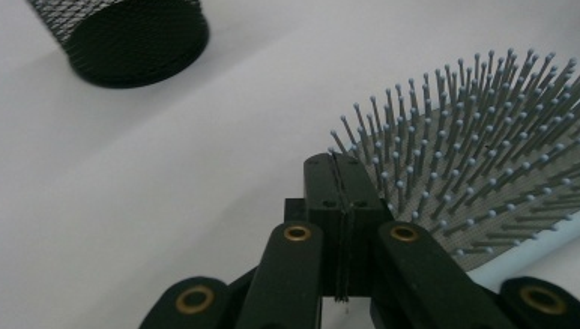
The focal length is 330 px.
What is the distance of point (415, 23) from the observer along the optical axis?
7.97 inches

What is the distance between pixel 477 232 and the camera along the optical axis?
9.7 cm

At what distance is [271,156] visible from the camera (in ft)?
0.489

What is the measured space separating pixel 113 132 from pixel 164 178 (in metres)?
0.041

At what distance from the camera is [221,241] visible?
0.128 metres

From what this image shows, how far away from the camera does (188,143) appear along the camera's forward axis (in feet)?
0.511

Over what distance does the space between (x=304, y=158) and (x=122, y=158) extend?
0.276 feet

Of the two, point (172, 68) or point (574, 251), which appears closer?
point (574, 251)

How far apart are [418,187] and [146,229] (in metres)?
0.105

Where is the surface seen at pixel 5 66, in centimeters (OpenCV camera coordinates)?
(-16.8, -5.8, 19.5)

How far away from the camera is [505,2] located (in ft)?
0.694

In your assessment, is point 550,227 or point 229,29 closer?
point 550,227

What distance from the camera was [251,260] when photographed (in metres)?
0.122

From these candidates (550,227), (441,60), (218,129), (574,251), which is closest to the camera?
(550,227)

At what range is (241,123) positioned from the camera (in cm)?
16.1

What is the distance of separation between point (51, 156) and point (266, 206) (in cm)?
10.6

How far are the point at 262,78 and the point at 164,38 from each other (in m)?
0.056

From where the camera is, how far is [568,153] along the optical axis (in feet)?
0.354

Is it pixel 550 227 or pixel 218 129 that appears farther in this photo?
pixel 218 129

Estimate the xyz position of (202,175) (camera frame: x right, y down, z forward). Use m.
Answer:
(-0.039, 0.005, 0.145)

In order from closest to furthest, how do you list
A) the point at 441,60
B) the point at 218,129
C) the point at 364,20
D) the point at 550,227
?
1. the point at 550,227
2. the point at 218,129
3. the point at 441,60
4. the point at 364,20

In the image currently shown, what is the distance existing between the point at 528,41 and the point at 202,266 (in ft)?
0.709

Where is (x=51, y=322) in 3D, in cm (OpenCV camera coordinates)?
(-8.2, 5.4, 11.4)
